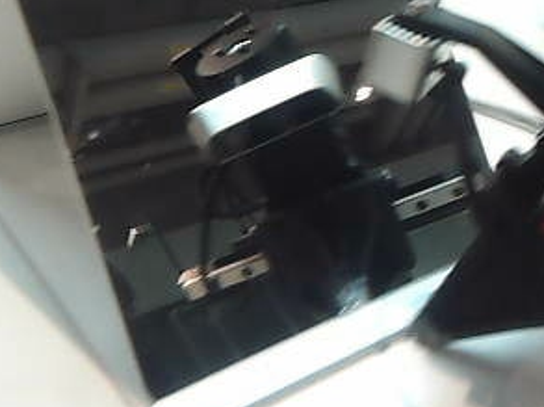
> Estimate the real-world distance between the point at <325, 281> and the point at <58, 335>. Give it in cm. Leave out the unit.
11.0
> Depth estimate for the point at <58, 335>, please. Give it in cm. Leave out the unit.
34.4
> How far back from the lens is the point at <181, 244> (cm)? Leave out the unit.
33.1
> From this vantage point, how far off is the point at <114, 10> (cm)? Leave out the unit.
33.5
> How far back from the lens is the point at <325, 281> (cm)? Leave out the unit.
35.4
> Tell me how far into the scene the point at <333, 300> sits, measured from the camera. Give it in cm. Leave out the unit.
35.4
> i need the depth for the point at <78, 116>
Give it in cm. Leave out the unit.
32.2
